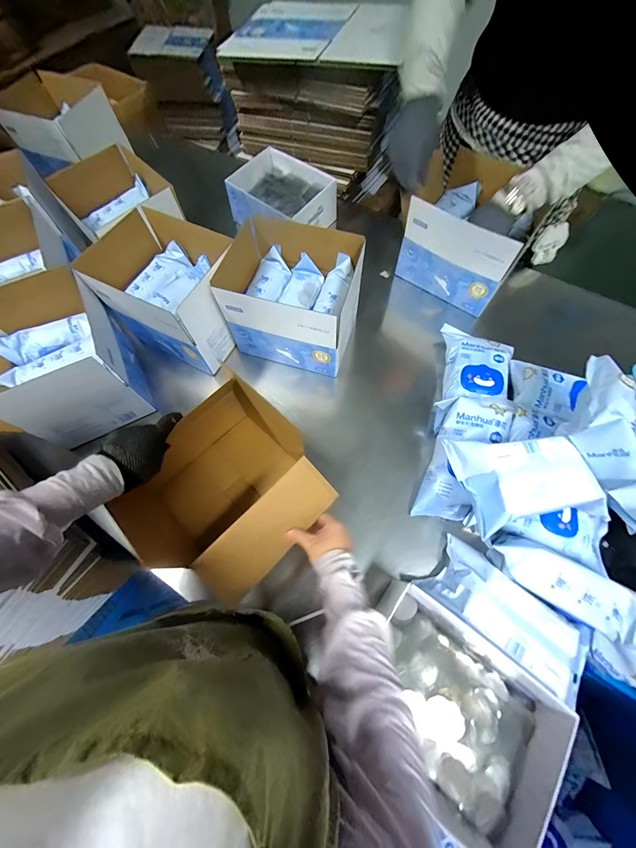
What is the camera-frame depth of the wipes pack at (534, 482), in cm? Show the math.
Edge pixels: (467, 492), (579, 452)
Actual span across the line of sight ≈ 18.7 cm
Span in the image = √((579 − 467)² + (492 − 452)²) = 119 px
Focal length ≈ 310 px
Distance = focal length × actual span / span in the image = 310 × 18.7 / 119 = 48.7 cm
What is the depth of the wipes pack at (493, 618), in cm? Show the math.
Edge pixels: (419, 580), (575, 704)
Actual span across the line of sight ≈ 31.3 cm
Span in the image = √((575 − 419)² + (704 − 580)²) = 199 px
Distance = focal length × actual span / span in the image = 310 × 31.3 / 199 = 48.8 cm
